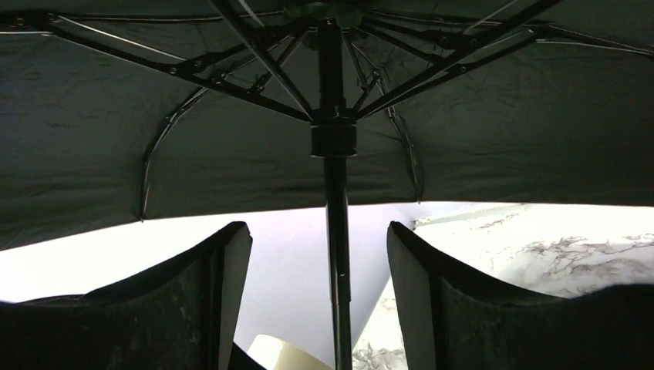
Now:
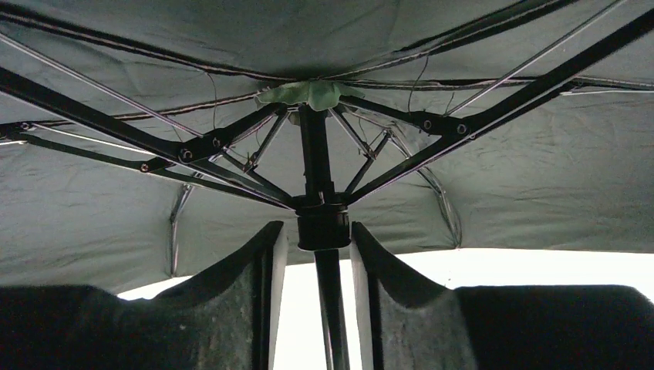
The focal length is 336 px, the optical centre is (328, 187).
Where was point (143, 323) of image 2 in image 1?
on the gripper
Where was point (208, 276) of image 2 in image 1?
on the gripper
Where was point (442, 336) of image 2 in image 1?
on the gripper
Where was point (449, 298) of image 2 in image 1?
on the gripper
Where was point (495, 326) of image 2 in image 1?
on the gripper
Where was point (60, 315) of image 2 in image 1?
on the gripper
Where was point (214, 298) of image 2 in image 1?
on the gripper
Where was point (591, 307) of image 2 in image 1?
on the gripper
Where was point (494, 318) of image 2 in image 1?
on the gripper
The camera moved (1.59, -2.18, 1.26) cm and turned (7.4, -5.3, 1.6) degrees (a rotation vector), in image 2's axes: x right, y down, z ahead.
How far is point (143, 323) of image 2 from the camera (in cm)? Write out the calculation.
In image 1: it moves with the camera, so can't triangulate
Estimated depth ≈ 4.3 cm
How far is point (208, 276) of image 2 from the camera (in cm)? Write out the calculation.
In image 1: it moves with the camera, so can't triangulate
Estimated depth ≈ 8.7 cm
